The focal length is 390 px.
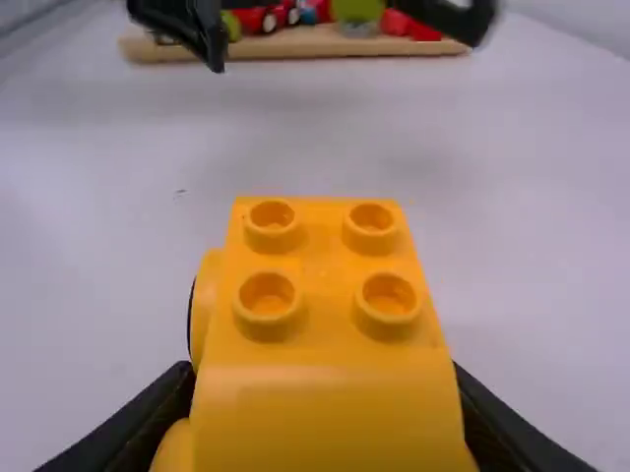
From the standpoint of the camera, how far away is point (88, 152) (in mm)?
257

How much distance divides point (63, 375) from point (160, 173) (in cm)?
13.6

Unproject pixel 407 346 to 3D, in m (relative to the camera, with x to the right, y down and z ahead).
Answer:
(0.016, 0.018, 0.066)

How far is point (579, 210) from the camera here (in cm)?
20.8

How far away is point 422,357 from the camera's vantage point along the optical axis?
65 millimetres

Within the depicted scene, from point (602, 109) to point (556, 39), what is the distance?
0.234 m

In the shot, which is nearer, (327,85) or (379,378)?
(379,378)

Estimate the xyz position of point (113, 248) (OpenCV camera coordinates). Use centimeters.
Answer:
(-9.7, 0.4, 18.5)

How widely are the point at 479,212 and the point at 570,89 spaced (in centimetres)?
23.7

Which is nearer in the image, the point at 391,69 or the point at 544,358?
the point at 544,358

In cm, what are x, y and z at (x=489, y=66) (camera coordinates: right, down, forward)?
(18.2, -18.3, 40.1)

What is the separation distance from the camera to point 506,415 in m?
0.066

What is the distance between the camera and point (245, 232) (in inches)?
3.26

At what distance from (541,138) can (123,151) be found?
29.2cm

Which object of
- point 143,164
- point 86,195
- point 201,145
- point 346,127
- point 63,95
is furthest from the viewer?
point 63,95

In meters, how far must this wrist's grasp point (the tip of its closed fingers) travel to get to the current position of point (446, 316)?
0.079

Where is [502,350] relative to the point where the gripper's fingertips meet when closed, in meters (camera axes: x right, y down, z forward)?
(0.068, 0.006, 0.047)

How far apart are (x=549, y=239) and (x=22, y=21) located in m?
0.600

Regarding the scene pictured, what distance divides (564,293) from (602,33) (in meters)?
0.481

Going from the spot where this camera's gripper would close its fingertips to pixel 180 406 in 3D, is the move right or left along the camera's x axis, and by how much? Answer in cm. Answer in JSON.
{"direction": "left", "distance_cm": 2.8}

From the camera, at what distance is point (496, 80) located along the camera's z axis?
1.210ft

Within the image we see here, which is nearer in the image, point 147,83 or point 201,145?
point 201,145

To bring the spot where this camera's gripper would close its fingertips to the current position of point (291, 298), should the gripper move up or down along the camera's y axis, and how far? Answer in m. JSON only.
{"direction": "up", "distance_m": 0.024}

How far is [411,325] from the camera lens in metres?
0.068

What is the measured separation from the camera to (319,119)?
297 millimetres

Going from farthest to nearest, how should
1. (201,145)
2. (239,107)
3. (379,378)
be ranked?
1. (239,107)
2. (201,145)
3. (379,378)

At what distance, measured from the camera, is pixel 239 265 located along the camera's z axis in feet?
0.260
